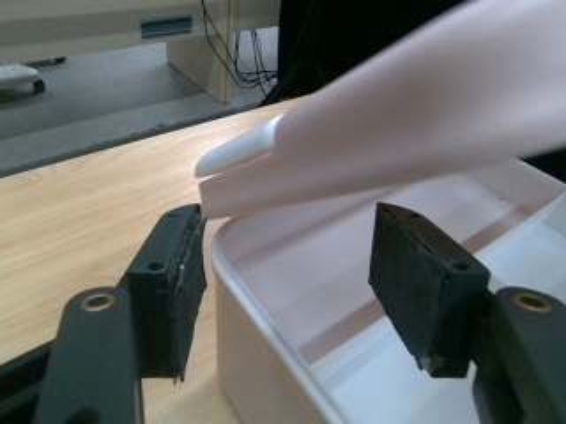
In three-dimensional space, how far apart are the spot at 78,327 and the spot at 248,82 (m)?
Around 1.918 metres
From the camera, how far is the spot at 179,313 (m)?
Around 0.077 metres
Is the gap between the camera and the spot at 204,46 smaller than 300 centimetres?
Yes
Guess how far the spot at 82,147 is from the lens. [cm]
Around 139.5 centimetres
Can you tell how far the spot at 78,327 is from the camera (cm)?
Around 5.7 centimetres
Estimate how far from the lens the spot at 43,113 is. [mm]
Around 1519 millimetres
